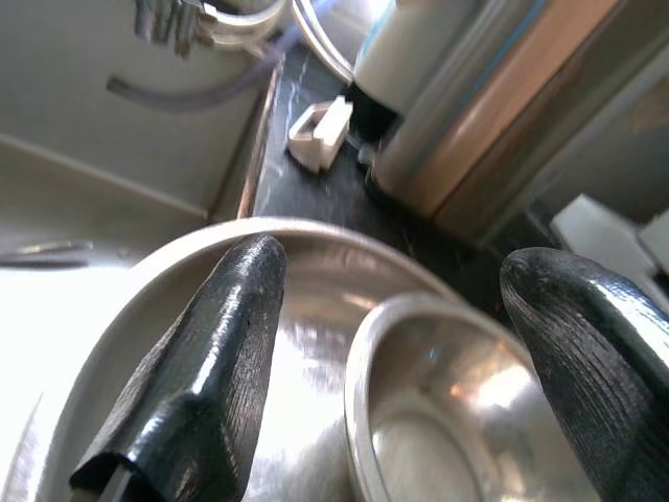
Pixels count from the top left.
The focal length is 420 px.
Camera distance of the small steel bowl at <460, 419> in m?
0.177 metres
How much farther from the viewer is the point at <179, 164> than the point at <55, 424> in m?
0.421 metres
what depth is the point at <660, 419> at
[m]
0.057 metres
